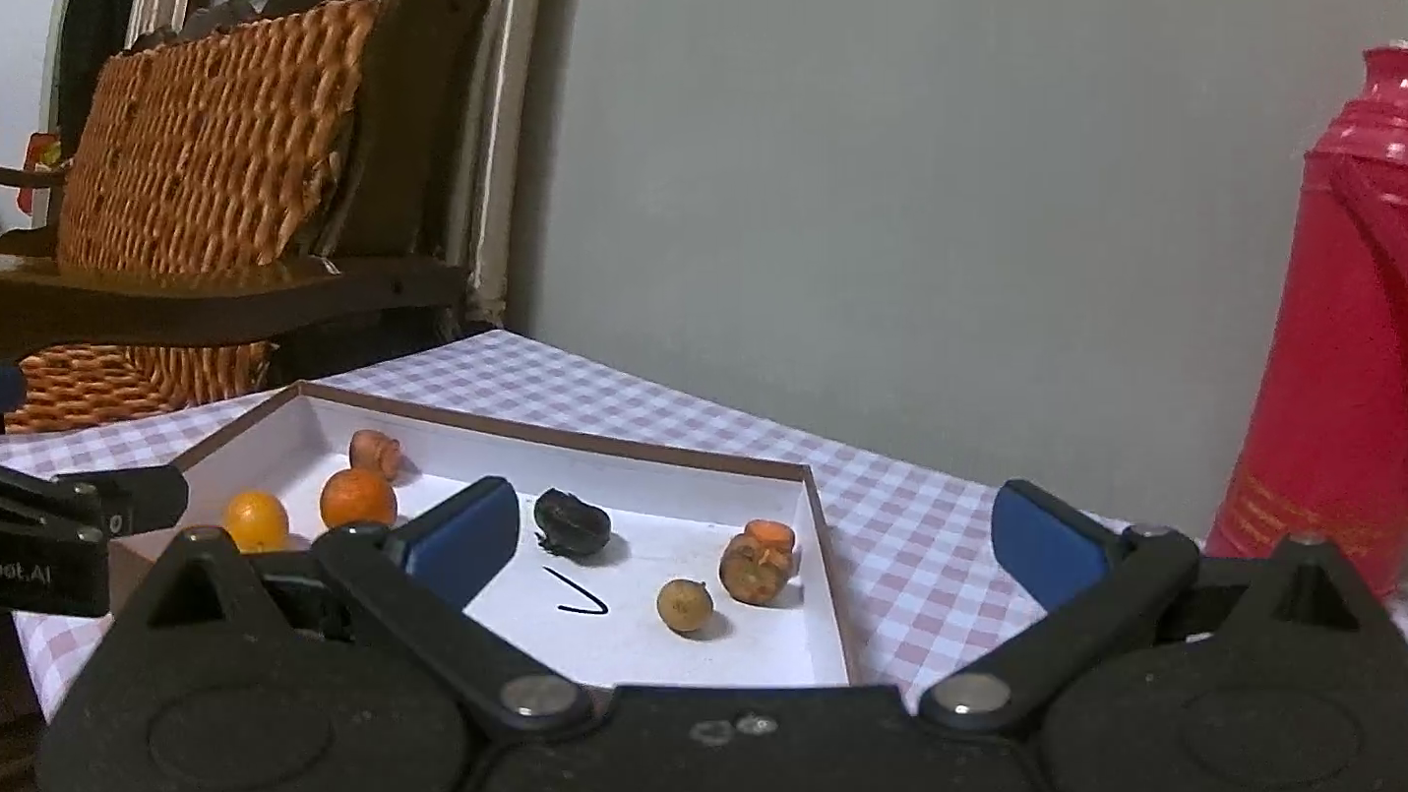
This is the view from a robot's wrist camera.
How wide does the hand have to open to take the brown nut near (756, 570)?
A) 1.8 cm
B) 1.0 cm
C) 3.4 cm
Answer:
C) 3.4 cm
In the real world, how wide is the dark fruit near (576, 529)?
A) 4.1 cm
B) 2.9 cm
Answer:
A) 4.1 cm
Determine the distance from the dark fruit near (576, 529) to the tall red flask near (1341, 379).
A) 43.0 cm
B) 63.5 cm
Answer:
A) 43.0 cm
